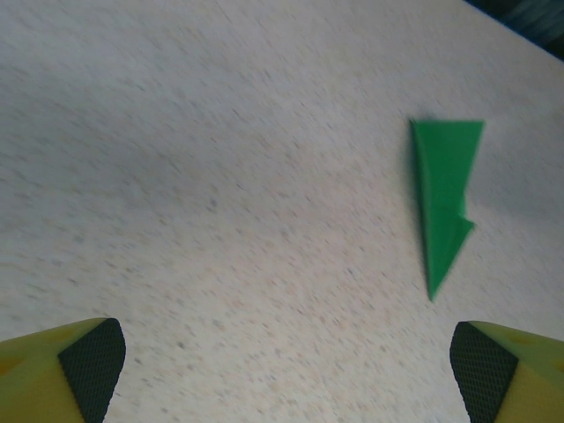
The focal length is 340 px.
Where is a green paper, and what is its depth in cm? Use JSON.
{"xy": [445, 143], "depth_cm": 35.6}
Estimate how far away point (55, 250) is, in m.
0.214
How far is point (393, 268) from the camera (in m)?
0.333
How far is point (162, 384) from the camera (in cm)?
22.1
